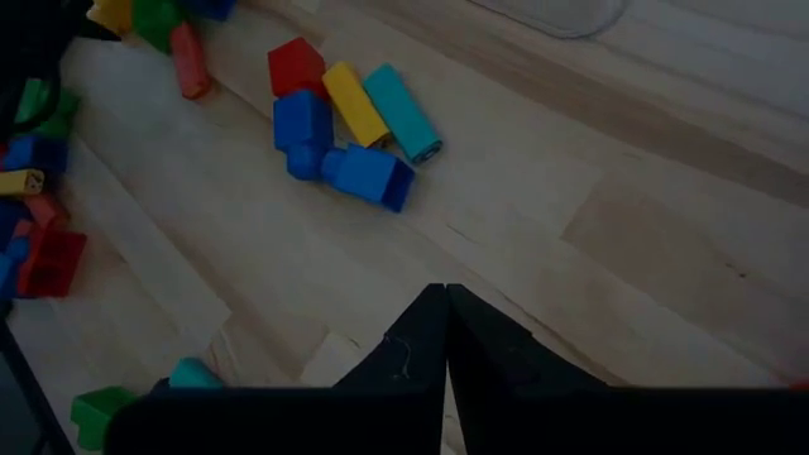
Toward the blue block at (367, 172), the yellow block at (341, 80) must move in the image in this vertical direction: down.
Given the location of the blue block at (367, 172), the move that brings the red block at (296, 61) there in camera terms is 5.6 cm to the right, 8.8 cm down and 4.0 cm back.
